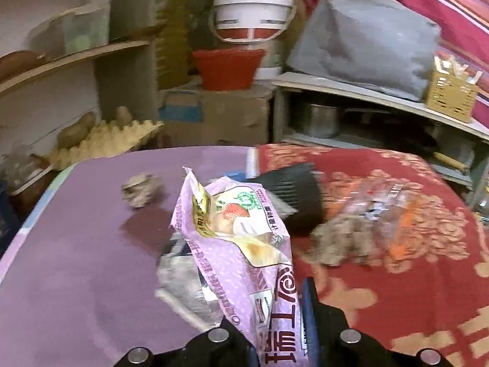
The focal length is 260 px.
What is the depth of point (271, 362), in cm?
8.9
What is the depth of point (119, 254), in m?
0.238
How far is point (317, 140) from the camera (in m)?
0.853
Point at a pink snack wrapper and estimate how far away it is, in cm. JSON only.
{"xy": [241, 253], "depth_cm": 10.0}
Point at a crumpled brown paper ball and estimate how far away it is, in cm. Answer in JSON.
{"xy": [141, 190], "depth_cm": 27.9}
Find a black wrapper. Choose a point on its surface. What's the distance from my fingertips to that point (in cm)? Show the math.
Where the fingertips would meet: at (283, 290), depth ≈ 13.1 cm
Black wrapper: at (296, 198), depth ≈ 22.8 cm
Forward = object depth − fingertip depth = 22.8 − 13.1 = 9.7 cm
Right of the fingertips ≈ 1.1 cm
Down from the fingertips ≈ -5.5 cm
Distance = √(forward² + right² + down²) = √(9.7² + 1.1² + (-5.5)²) = 11.2 cm
